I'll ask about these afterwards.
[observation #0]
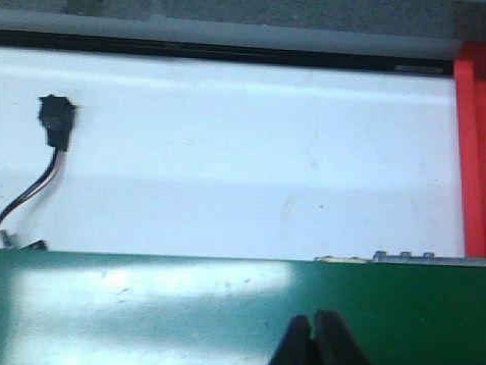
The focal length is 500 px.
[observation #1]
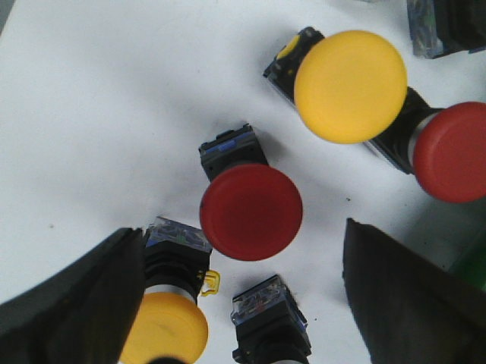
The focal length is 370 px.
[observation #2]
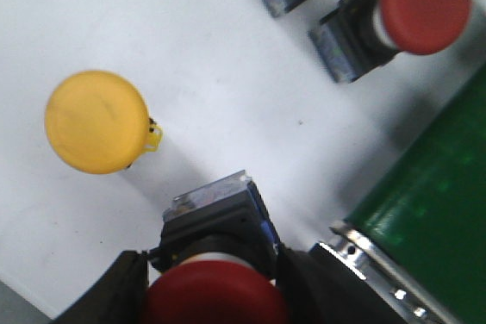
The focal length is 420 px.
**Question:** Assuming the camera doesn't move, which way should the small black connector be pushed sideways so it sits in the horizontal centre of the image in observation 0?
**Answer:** right

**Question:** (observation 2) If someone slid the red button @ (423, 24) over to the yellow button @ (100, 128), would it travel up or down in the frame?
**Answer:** down

